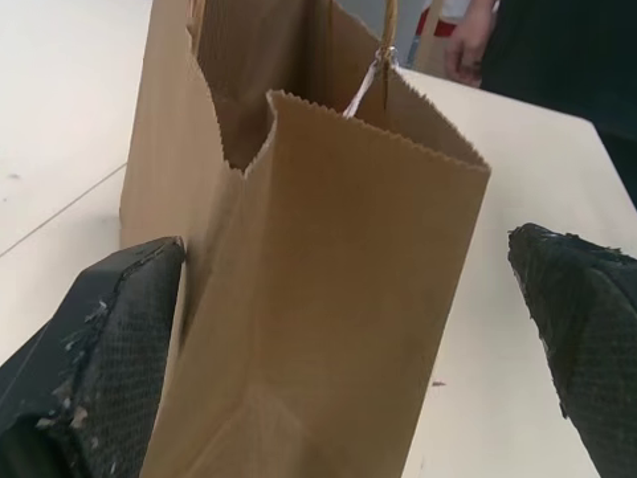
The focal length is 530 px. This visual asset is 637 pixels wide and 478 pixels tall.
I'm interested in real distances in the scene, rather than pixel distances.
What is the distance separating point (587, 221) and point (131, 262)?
1.454 ft

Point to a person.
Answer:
[550, 9]

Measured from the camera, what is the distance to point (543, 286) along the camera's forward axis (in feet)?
0.296

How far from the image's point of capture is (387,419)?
13.9 centimetres

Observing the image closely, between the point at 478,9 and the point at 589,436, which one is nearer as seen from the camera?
the point at 589,436

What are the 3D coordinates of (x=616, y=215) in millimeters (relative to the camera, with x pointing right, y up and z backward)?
(267, 22, -465)

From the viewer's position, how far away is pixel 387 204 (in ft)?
0.365

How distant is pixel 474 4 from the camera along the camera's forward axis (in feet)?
2.816

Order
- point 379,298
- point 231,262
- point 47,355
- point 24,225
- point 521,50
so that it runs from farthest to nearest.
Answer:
point 521,50
point 24,225
point 379,298
point 231,262
point 47,355

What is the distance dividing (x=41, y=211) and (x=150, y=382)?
261 mm

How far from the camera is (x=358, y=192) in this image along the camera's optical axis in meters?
0.109

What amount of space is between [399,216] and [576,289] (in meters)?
0.042

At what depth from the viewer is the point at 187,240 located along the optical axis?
0.108 metres

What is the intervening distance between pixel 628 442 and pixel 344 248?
2.45 inches

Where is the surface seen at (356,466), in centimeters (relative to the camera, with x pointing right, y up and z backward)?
(1.0, -6.3, -14.6)

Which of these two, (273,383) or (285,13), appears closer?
(273,383)

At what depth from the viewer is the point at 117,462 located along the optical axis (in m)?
0.069

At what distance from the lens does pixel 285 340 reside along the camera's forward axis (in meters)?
0.126
